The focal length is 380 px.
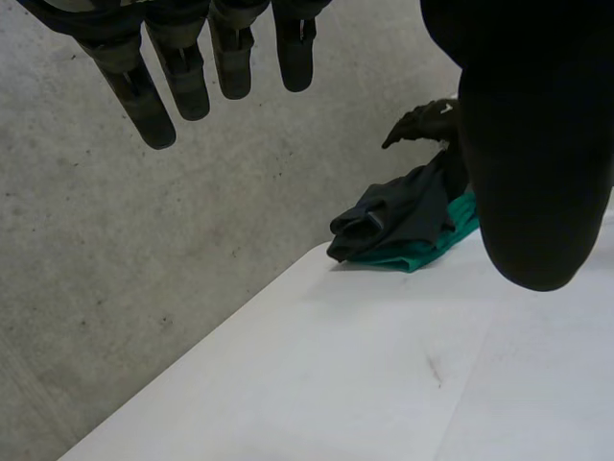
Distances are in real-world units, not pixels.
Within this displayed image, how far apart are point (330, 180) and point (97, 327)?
703 mm

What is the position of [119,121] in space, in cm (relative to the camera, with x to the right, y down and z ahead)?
(-35.2, -21.0, 69.9)

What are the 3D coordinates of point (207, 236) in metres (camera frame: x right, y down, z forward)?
(-0.211, 0.006, 0.792)

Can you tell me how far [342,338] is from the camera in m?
0.50

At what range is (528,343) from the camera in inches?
13.79

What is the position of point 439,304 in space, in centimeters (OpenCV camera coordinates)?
(16.6, 9.0, 47.3)

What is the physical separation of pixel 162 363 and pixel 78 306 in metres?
0.18

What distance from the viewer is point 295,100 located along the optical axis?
3.429ft

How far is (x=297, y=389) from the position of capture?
1.450 ft

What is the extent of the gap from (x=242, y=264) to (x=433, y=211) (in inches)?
17.58

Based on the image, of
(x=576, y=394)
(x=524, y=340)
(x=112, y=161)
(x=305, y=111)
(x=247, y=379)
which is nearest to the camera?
(x=576, y=394)

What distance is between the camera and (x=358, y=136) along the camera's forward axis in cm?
122.5

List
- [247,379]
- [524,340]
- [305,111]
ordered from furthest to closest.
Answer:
[305,111] > [247,379] > [524,340]

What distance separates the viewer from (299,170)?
101.3 cm

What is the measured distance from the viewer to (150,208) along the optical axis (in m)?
0.72

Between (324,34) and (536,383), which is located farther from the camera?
(324,34)

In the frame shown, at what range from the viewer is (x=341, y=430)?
352mm

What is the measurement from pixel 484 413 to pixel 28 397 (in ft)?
2.01

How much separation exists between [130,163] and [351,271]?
1.511ft

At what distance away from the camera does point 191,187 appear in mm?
782

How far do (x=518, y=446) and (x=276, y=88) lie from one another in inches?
36.88

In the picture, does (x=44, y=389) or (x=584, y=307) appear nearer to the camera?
(x=584, y=307)

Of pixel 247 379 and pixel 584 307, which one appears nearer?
pixel 584 307
